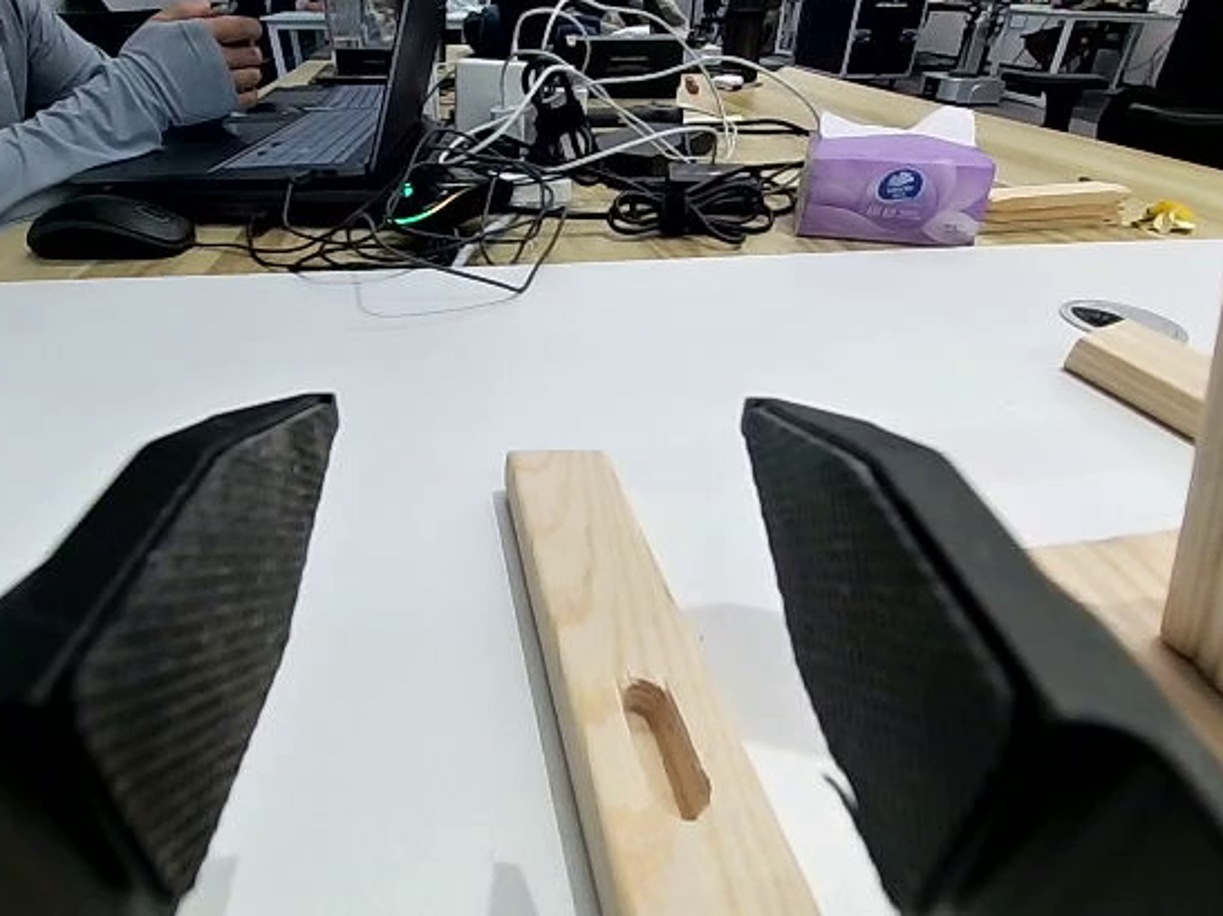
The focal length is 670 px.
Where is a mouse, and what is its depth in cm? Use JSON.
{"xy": [88, 227], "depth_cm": 46.1}
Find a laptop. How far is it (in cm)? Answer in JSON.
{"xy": [332, 144], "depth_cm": 63.4}
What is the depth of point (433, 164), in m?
0.488
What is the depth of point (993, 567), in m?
0.057
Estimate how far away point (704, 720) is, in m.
0.151
